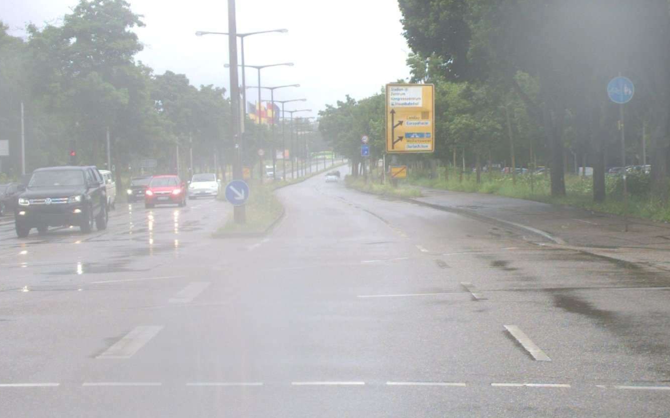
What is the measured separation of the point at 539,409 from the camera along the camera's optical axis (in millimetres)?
10904

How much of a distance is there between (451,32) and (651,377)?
167ft

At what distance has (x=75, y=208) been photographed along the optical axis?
146ft

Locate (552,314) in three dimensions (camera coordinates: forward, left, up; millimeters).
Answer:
(16952, -2156, -1048)

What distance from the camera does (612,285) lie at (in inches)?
825

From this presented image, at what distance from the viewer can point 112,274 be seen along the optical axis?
2369 cm

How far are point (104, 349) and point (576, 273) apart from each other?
33.9 ft

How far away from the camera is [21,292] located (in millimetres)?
20794

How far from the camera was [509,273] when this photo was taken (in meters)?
23.3

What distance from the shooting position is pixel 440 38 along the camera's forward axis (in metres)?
65.7

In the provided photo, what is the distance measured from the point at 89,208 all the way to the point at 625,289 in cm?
2678

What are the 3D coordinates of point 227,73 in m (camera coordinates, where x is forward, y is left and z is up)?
(39.37, 2.46, 3.09)

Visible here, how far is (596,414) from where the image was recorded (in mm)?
10614

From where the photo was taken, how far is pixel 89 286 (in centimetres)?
2118

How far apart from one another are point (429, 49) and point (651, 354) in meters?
52.4

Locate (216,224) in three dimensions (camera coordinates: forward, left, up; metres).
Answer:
(39.70, 2.76, -0.37)
